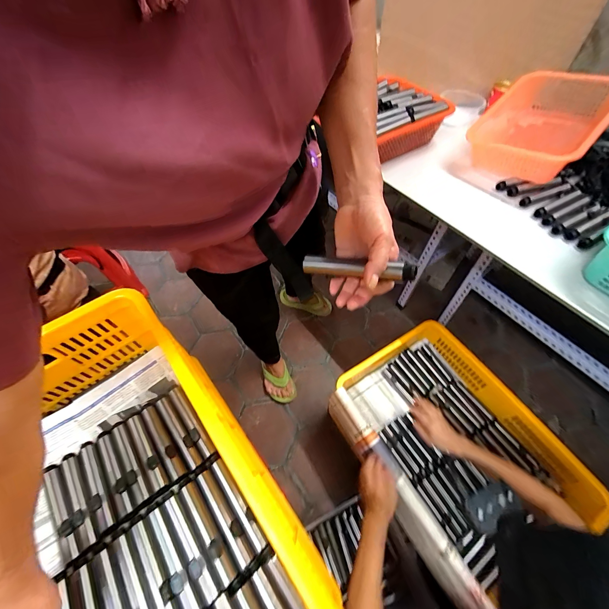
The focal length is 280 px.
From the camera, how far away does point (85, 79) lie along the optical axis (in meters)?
0.16

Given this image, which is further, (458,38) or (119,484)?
(458,38)

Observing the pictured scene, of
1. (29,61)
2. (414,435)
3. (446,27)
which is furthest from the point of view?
(446,27)

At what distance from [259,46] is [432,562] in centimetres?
94.8

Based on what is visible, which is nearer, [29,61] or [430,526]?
[29,61]

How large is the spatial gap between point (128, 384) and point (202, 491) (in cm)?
22.9

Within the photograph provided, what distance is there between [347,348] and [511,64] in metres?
1.18

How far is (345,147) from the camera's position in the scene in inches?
12.85

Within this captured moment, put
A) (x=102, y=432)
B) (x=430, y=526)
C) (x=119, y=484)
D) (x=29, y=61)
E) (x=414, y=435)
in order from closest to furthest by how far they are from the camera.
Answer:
(x=29, y=61)
(x=119, y=484)
(x=102, y=432)
(x=430, y=526)
(x=414, y=435)

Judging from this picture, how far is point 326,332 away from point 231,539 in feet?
2.97

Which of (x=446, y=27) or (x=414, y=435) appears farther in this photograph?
(x=446, y=27)

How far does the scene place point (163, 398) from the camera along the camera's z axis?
0.51 metres

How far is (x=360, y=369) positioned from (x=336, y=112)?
2.191ft

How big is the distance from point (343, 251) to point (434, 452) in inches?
28.77

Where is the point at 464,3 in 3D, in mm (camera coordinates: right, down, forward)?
(658, -1236, 1134)

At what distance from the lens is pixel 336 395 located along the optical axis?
790 millimetres

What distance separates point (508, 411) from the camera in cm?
79.9

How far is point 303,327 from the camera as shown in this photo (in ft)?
4.10

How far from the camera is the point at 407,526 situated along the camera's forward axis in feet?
2.24

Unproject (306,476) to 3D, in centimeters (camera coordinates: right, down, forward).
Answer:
(0.5, 57.5, 92.3)

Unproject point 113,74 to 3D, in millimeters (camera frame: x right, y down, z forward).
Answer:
(-114, -138, 165)

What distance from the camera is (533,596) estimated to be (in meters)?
0.32

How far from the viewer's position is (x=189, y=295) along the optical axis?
1.36m
